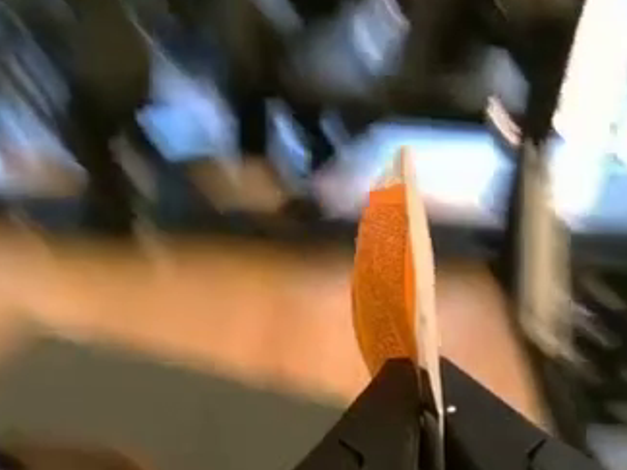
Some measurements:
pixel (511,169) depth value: 515mm.
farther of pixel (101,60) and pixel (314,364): Pixel (101,60).
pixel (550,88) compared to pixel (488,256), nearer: Pixel (550,88).
